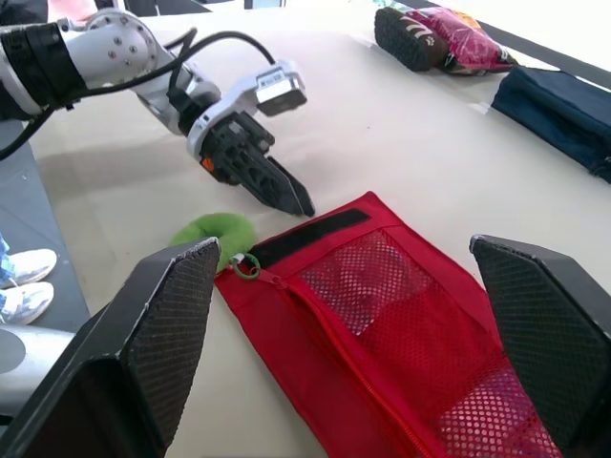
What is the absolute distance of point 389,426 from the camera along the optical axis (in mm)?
217

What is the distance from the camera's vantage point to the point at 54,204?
0.330 metres

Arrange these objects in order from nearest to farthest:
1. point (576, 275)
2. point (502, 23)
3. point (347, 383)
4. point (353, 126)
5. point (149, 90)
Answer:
point (576, 275)
point (347, 383)
point (149, 90)
point (353, 126)
point (502, 23)

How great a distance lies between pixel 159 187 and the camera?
35.7cm

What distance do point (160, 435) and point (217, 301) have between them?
21.4 cm

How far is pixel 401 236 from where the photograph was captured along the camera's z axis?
0.333 m

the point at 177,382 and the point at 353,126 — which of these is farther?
the point at 353,126

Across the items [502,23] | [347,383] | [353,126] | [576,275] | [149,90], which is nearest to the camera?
[576,275]

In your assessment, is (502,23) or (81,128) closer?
(81,128)

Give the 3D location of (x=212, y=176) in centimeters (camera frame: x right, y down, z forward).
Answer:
(-8.6, -4.9, 34.1)

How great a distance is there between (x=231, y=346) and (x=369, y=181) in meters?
0.225

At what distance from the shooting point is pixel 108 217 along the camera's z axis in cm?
32.5

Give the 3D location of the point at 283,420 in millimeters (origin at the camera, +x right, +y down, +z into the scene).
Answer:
(-14, 115, 221)

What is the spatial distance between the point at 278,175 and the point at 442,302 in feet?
0.547

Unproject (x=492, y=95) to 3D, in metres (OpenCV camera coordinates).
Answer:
(0.306, -0.219, 0.604)

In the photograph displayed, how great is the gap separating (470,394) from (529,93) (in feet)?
1.532

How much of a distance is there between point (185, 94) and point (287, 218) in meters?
0.143

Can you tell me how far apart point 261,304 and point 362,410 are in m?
0.100

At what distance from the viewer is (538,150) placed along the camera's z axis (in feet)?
1.638

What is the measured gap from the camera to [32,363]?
345 mm

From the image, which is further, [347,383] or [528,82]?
[528,82]

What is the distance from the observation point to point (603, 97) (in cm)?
53.1

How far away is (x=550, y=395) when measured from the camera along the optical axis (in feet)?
0.234
